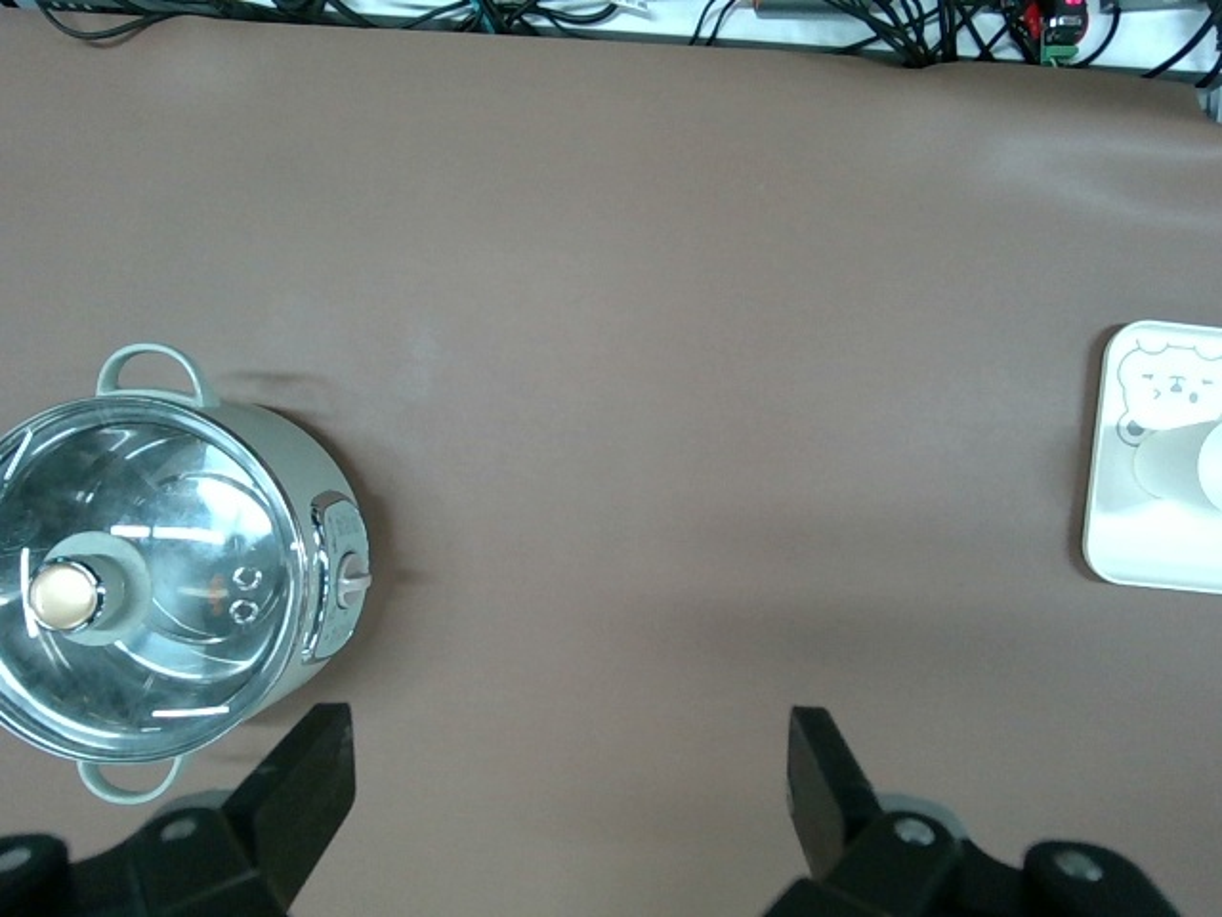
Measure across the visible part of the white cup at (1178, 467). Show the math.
Physical size ≈ 5.6 cm
Endpoints: (1178, 428), (1178, 499)
Apparent size = 499 - 428 = 71 px
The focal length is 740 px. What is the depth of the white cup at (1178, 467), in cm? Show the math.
Depth = focal length · physical size / apparent size = 740 · 5.6 / 71 = 58.4 cm
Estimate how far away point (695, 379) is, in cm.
61.9
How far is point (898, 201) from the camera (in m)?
0.619
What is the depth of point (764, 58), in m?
0.617
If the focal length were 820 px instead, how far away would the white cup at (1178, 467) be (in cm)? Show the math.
Depth = focal length · physical size / apparent size = 820 · 5.6 / 71 = 64.7 cm
